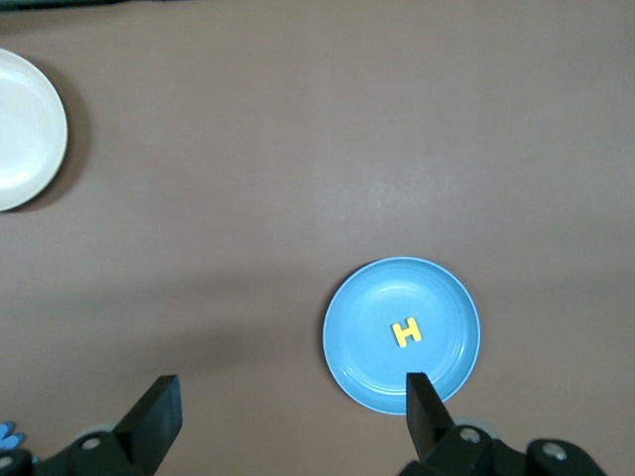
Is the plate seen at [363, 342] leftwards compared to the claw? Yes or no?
no

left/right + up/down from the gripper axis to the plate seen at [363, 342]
right 0.070 metres and down 0.109 metres

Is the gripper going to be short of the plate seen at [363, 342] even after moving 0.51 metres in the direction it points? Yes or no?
no

